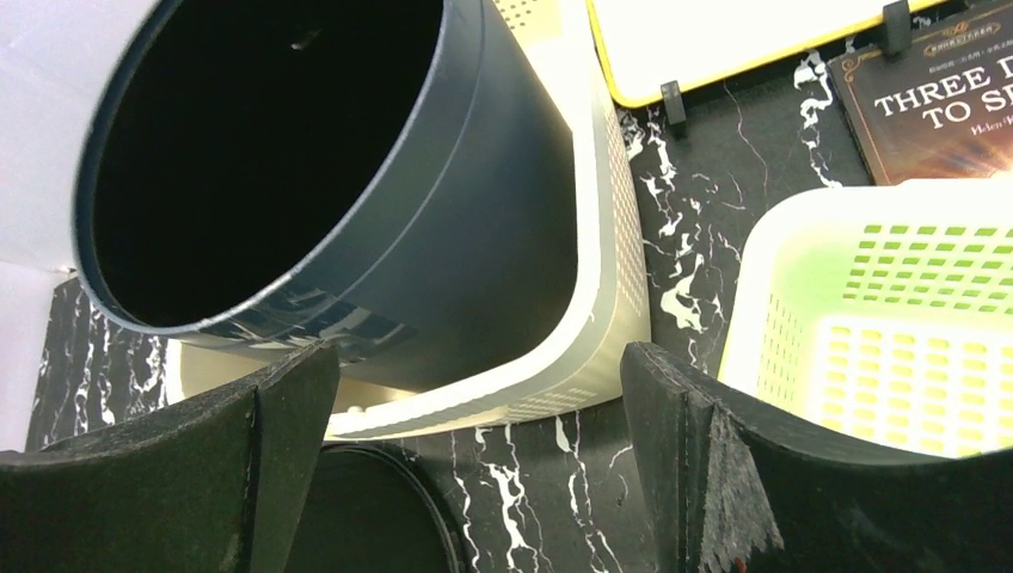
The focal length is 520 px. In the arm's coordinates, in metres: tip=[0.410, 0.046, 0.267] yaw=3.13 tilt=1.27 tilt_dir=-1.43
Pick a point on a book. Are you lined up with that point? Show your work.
Book: at (944, 108)
Going straight down, the gripper lands at: (652, 427)
Offset right in the picture ≈ 0.211 m
Offset up in the picture ≈ 0.185 m
Picture right, in the arm's axes = (cos(yaw), sin(yaw)) = (cos(3.13), sin(3.13)) = (-1.000, 0.012)
Picture up, in the arm's axes = (-sin(yaw), cos(yaw)) = (-0.012, -1.000)
Move = offset right × picture right + offset up × picture up = 0.211 × (-1.000, 0.012) + 0.185 × (-0.012, -1.000) = (-0.213, -0.182) m
Target = tip + move = (0.410, 0.046) + (-0.213, -0.182) = (0.197, -0.136) m
Length of the move = √((-0.213)² + (-0.182)²) = 0.280 m
Lined up (within 0.02 m)? 0.280 ≥ 0.02, so no
